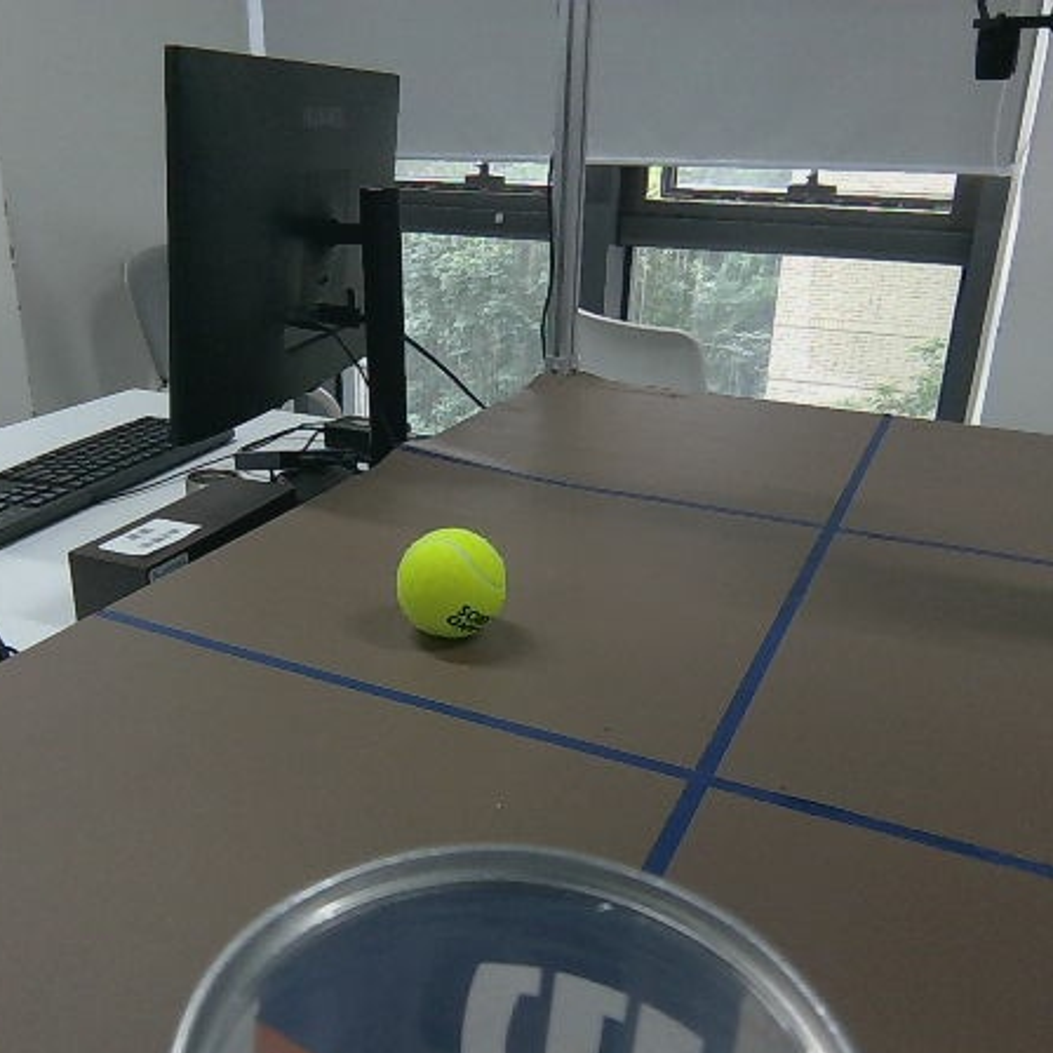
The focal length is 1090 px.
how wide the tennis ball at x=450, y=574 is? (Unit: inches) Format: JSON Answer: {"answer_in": 2.6}
